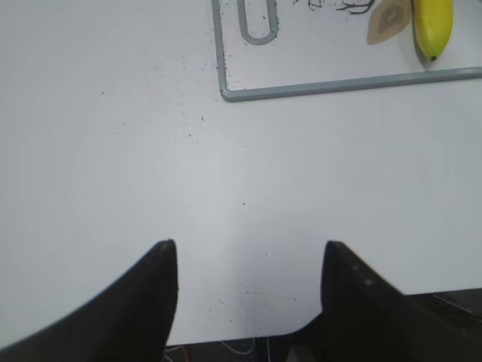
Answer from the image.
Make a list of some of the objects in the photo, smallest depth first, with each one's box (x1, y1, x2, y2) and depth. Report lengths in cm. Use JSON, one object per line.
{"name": "yellow banana", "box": [413, 0, 453, 61], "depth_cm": 35.4}
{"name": "white cutting board", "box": [221, 0, 482, 90], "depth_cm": 38.5}

